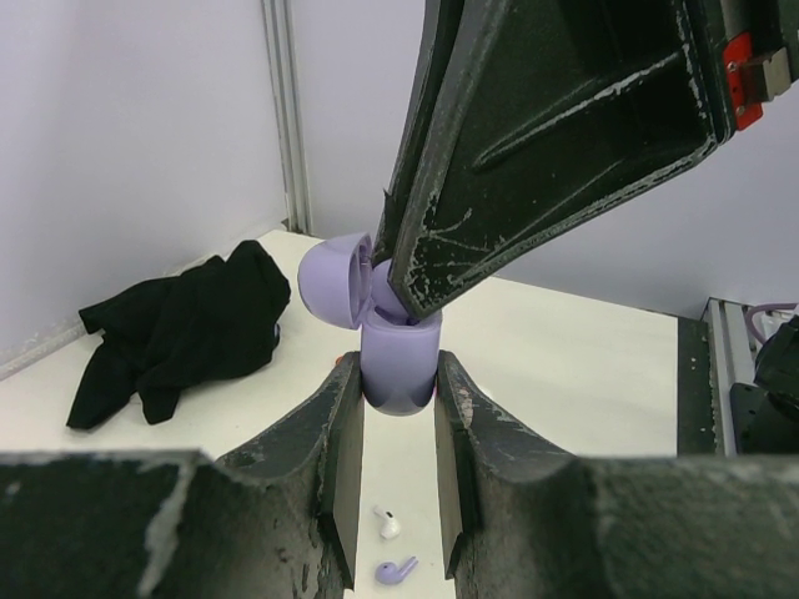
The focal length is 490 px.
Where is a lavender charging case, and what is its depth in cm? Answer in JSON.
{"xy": [347, 293], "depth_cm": 11.7}
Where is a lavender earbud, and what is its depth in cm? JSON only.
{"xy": [387, 574], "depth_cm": 36.2}
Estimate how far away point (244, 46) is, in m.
0.77
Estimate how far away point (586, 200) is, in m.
0.12
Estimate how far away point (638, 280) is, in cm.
75.4
